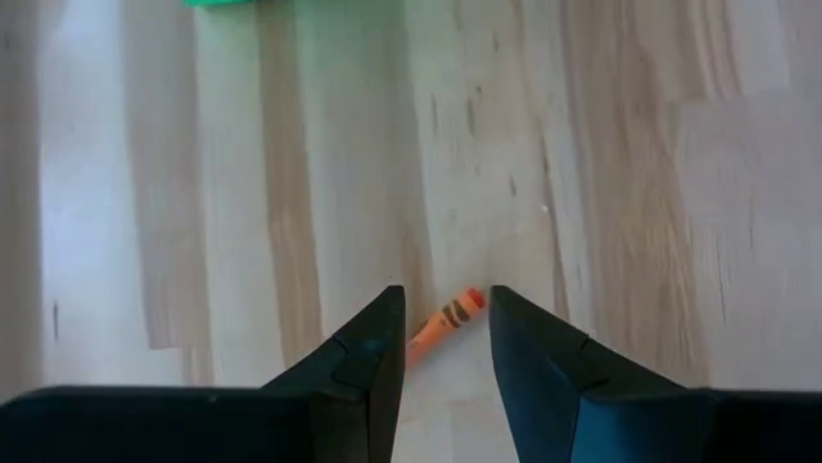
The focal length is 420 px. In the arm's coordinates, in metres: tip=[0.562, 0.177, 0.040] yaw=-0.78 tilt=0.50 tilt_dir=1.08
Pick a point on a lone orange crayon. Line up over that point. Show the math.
Lone orange crayon: at (447, 319)
Going straight down, the gripper lands at: (459, 302)
Gap right in the picture ≈ -0.004 m
Gap up in the picture ≈ -0.006 m
Picture right, in the arm's axes = (cos(yaw), sin(yaw)) = (cos(-0.78), sin(-0.78)) = (0.711, -0.703)
Picture up, in the arm's axes = (-sin(yaw), cos(yaw)) = (0.703, 0.711)
Move = gap right × picture right + gap up × picture up = -0.004 × (0.711, -0.703) + (-0.006) × (0.703, 0.711) = (-0.007, -0.001) m
New position = tip + move = (0.562, 0.177) + (-0.007, -0.001) = (0.555, 0.176) m
Distance to move = √((-0.007)² + (-0.001)²) = 0.007 m
Already lined up (within 0.02 m)? 0.007 < 0.02, so yes
